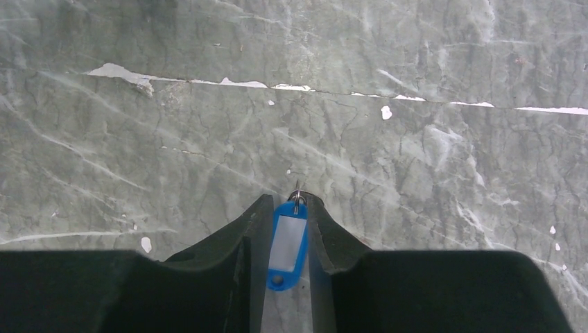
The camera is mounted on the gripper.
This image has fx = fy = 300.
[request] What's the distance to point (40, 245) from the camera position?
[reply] 149mm
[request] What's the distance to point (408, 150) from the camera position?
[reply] 163mm
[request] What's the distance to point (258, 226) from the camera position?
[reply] 103mm
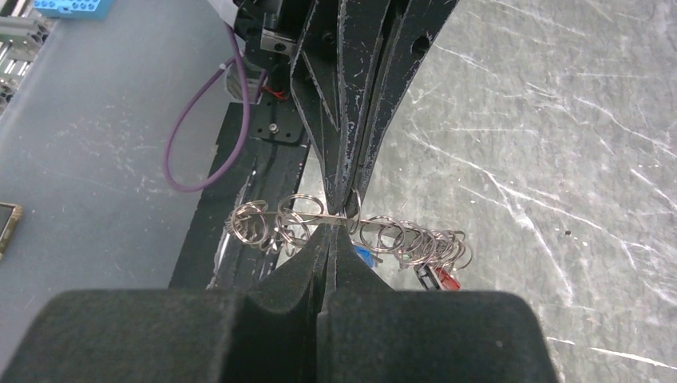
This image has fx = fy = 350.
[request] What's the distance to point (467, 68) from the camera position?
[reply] 448mm
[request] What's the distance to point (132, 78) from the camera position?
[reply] 522mm
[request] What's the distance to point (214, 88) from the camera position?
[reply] 492mm
